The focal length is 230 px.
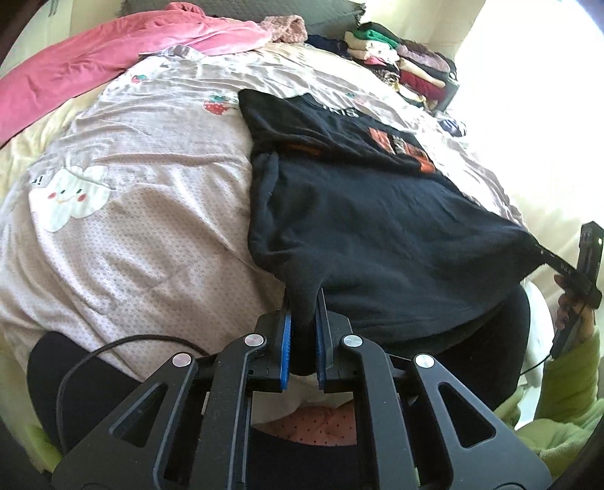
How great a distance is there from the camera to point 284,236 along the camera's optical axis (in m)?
0.20

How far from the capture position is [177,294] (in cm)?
15.8

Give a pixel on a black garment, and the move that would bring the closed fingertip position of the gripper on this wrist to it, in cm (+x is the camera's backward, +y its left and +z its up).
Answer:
(378, 219), offset (-12.7, -8.8, 5.9)

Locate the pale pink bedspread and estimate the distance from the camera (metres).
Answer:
(132, 211), 0.169 metres

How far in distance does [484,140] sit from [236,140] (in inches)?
81.12

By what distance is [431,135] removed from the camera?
58.0 cm

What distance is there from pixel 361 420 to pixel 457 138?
193.6cm

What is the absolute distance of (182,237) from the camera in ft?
0.58

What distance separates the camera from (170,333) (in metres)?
0.15

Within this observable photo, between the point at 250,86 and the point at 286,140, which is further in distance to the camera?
the point at 250,86

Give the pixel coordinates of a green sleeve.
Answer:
(566, 377)

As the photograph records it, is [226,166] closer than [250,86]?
Yes

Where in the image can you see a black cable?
[145, 338]

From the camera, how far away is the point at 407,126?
0.56 metres

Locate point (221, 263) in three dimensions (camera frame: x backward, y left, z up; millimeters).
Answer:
(-181, 65, -19)

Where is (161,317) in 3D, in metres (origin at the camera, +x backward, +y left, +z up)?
(-0.148, 0.107, -0.059)

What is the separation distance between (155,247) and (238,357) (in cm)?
14.6

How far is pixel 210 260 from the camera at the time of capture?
0.585ft

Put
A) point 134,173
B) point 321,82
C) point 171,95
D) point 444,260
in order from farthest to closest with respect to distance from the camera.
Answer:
point 321,82 → point 171,95 → point 444,260 → point 134,173

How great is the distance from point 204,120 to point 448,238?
39.1 centimetres

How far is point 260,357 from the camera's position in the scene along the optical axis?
0.07 m
